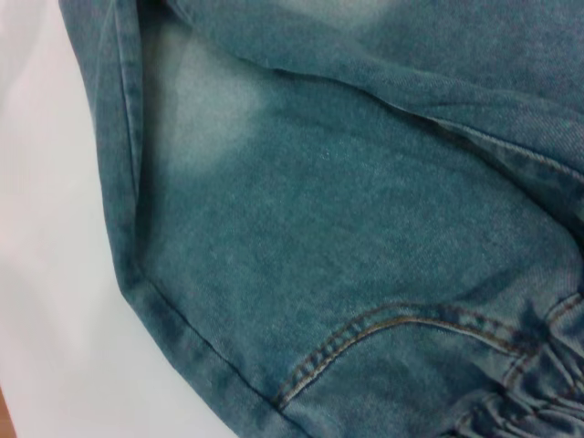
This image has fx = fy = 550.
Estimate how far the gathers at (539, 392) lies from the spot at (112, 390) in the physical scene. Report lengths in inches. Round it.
About 8 inches
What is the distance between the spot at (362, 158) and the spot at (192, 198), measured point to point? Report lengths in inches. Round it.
About 4 inches
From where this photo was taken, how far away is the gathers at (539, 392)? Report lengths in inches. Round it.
About 8 inches
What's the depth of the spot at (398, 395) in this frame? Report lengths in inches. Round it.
About 9 inches
